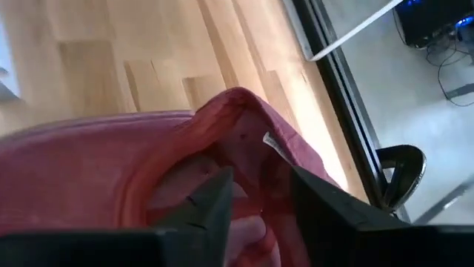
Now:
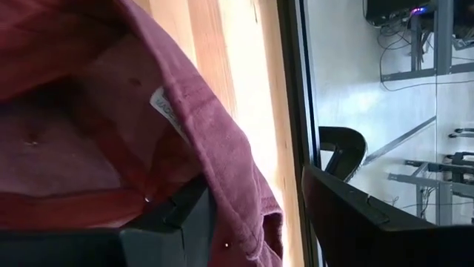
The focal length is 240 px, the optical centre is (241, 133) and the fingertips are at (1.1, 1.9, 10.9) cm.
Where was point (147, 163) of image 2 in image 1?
[256, 183]
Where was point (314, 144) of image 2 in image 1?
[374, 162]
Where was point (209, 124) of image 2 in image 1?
[297, 146]
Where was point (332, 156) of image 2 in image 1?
[395, 171]
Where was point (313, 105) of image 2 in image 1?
[365, 130]
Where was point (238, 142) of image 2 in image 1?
[313, 155]
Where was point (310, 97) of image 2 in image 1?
[361, 125]
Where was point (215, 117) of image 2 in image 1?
[299, 142]
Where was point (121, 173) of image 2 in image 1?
[244, 189]
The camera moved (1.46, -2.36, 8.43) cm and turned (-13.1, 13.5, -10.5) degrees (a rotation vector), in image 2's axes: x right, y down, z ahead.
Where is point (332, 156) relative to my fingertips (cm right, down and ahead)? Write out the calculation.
In image 1: (395, 171)
Lens distortion: small
Corrected for the turn = (395, 171) rotated by (13.1, -13.5, 10.5) degrees = (319, 134)
Disparity in y = 134 − 156 = -22 px
Pixels from centre = 134 − 133 = 1 px
Depth = (focal length × move down − pixels from centre × move ahead) / disparity = (240 × (-2.36) − 1 × 8.43) / (-22) = (-566.4 − 8.43) / (-22) = -574.83 / (-22) = 26.1 cm
Right of the camera = (x − centre x) × depth / focal length = (332 − 241) × 26.1 / 240 = 9.9 cm
Down from the camera = (y − centre y) × depth / focal length = (156 − 133) × 26.1 / 240 = 2.5 cm
From the fingertips = (right, down, depth) − fingertips = (9.9, 2.5, 26.1) − (1.1, 1.9, 10.9) = (8.8, 0.6, 15.2) cm
Would closing now pinch that exact spot? no
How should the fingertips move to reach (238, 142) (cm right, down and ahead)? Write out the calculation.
In image 1: (313, 155)
Lens distortion: small
Corrected for the turn = (313, 155) rotated by (13.1, -13.5, 10.5) degrees = (255, 107)
Disparity in y = 107 − 142 = -35 px
Pixels from centre = 107 − 133 = -26 px
Depth = (focal length × move down − pixels from centre × move ahead) / disparity = (240 × (-2.36) − (-26) × 8.43) / (-35) = (-566.4 − (-219.18)) / (-35) = -347.22 / (-35) = 9.9 cm
Right of the camera = (x − centre x) × depth / focal length = (238 − 241) × 9.9 / 240 = -0.1 cm
Down from the camera = (y − centre y) × depth / focal length = (142 − 133) × 9.9 / 240 = 0.4 cm
From the fingertips = (right, down, depth) − fingertips = (-0.1, 0.4, 9.9) − (1.1, 1.9, 10.9) = (-1.2, -1.5, -1.0) cm
Would closing now pinch that exact spot? maybe
